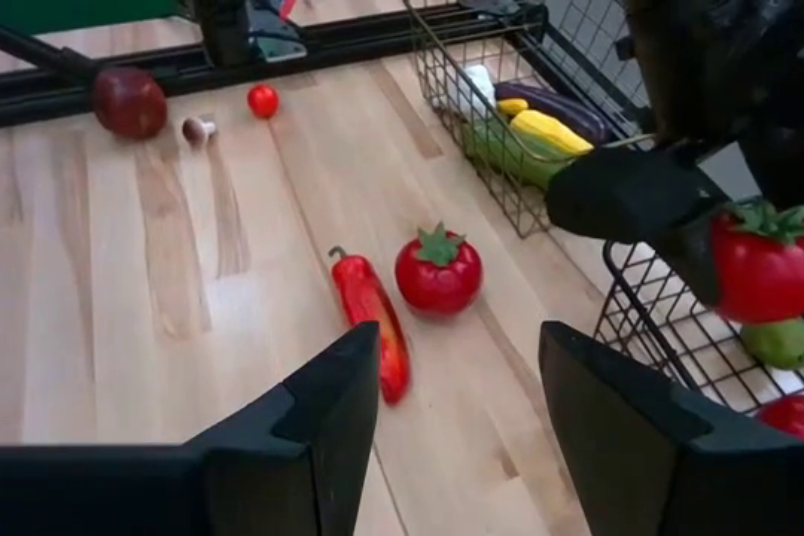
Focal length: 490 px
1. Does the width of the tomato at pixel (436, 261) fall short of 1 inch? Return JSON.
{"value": false}
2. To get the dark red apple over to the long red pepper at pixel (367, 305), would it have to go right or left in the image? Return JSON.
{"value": "right"}
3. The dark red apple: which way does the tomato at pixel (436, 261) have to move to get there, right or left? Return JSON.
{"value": "left"}
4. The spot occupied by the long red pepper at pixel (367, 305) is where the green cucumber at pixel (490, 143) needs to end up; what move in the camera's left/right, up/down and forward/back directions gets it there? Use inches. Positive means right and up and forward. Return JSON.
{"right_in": -4.3, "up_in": -6.0, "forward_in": -4.7}
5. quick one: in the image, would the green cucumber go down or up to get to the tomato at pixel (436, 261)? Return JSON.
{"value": "down"}
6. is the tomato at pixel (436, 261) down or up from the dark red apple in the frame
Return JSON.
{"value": "down"}
